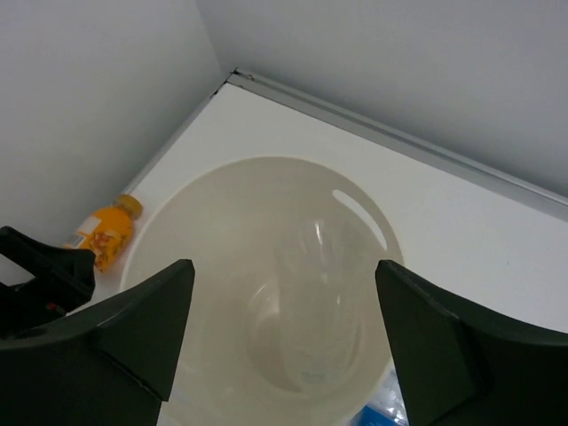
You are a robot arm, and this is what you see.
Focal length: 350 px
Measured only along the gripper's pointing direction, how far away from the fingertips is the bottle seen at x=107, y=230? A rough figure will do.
Looks like 0.22 meters.
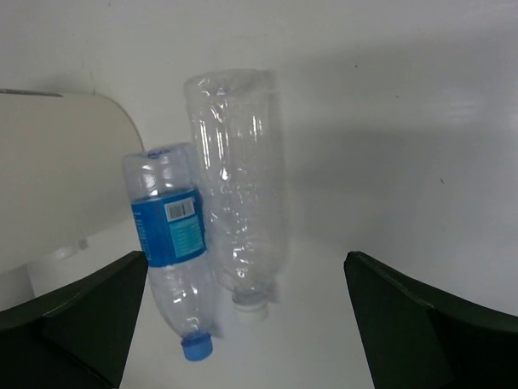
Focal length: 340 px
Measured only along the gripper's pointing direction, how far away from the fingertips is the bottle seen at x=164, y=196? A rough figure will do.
Looks like 0.13 meters.
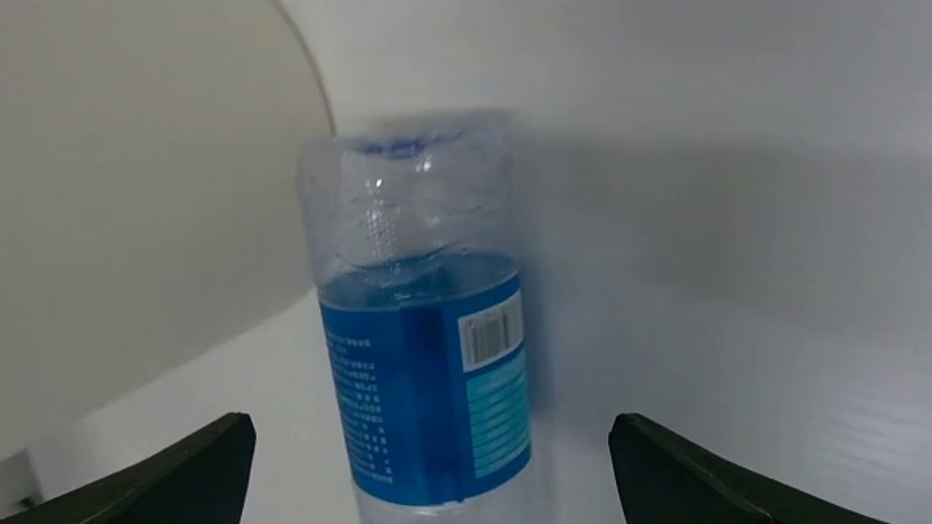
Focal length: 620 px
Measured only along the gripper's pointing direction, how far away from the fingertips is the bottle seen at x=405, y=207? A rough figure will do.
Looks like 0.06 meters.
